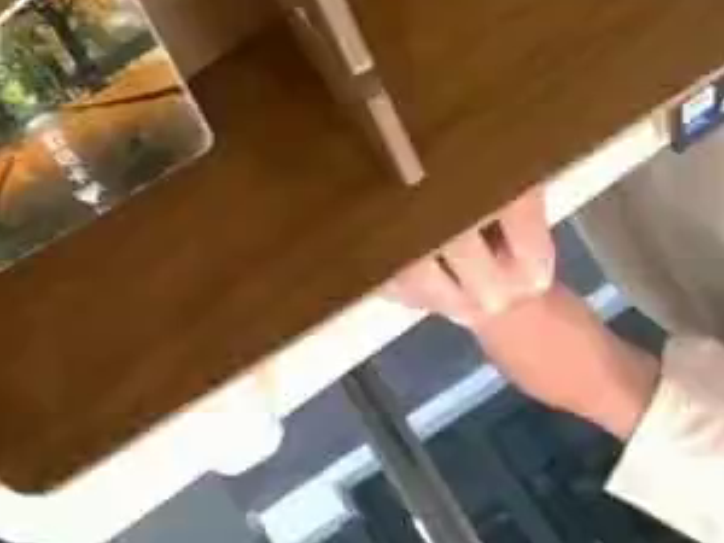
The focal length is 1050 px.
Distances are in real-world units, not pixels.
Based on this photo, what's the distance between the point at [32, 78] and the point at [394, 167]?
8.3 cm
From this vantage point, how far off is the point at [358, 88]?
22.3 cm
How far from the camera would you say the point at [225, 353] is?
23.0 cm
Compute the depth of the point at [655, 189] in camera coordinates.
83.7 cm
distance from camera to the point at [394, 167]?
23.8 cm
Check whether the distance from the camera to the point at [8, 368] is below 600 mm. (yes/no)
Yes
